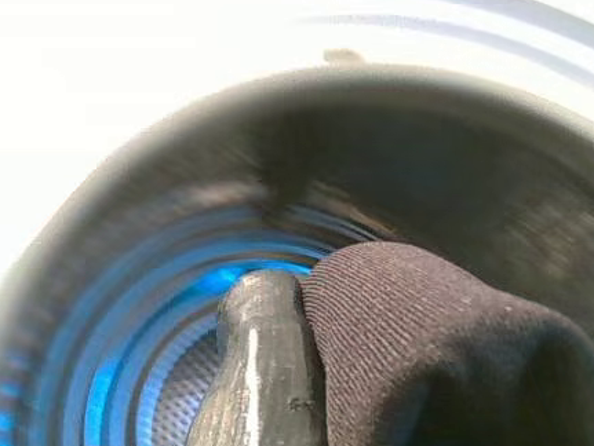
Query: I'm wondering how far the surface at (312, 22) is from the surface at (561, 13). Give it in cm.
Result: About 12.6 cm.
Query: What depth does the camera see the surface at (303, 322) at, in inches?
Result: About 2.8 in.
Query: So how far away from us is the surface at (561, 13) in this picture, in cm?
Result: About 28.9 cm.
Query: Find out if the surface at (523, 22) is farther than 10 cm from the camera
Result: Yes.
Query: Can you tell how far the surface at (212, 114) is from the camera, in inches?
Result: About 9.3 in.
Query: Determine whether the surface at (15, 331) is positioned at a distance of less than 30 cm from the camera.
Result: Yes.
